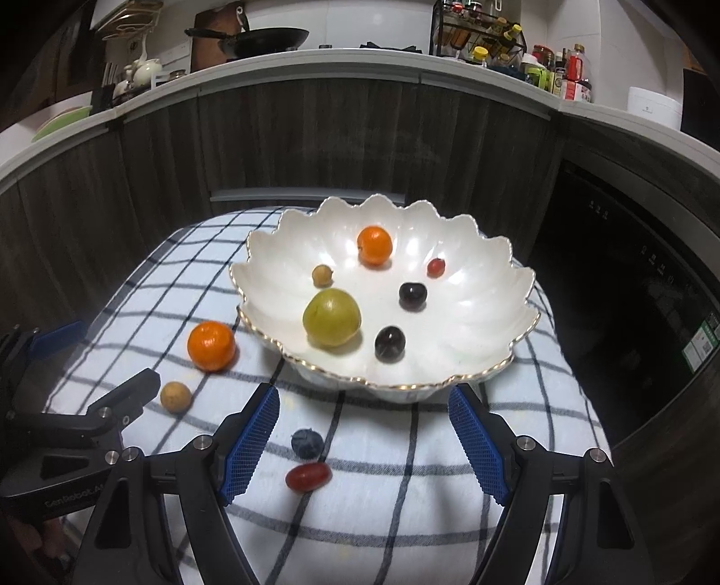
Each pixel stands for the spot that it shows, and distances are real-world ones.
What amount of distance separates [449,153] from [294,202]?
0.439 m

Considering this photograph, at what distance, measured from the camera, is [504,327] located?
221 mm

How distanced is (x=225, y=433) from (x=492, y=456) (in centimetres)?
8.6

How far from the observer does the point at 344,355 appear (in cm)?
23.5

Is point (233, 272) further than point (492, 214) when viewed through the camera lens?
No

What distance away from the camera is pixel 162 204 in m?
0.719

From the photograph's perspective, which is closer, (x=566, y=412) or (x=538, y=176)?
(x=566, y=412)

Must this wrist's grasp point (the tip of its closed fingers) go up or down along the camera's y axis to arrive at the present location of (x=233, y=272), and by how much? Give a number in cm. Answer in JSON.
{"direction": "up", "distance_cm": 6.8}

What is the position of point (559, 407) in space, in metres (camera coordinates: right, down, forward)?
(0.177, 0.088, 0.195)

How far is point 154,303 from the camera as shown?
0.884 ft

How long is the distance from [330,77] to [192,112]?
1.330ft

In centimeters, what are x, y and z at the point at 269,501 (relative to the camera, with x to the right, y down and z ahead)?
(-6.2, 12.7, 14.4)

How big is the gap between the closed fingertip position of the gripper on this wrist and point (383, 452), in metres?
0.083

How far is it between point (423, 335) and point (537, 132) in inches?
26.76

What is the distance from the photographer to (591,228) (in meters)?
0.438

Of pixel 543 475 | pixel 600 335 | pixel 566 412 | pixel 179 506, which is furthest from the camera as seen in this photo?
pixel 600 335

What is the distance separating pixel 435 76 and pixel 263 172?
51.9 centimetres

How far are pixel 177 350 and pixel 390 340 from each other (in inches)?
8.14

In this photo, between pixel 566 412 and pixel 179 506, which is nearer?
pixel 179 506

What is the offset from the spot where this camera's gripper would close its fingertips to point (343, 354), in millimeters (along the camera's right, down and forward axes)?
(-19, 2, 107)

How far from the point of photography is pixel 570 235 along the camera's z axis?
520 mm

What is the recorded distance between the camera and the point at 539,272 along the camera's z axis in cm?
67.4

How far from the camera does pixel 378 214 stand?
35.5cm

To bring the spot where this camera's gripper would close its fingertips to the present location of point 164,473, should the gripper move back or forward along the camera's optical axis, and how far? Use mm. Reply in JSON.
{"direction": "back", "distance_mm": 72}

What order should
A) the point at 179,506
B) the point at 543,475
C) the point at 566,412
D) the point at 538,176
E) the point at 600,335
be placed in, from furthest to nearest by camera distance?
the point at 538,176
the point at 600,335
the point at 566,412
the point at 179,506
the point at 543,475

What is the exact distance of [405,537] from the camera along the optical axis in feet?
0.427

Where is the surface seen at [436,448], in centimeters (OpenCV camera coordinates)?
(5.4, 10.2, 18.1)
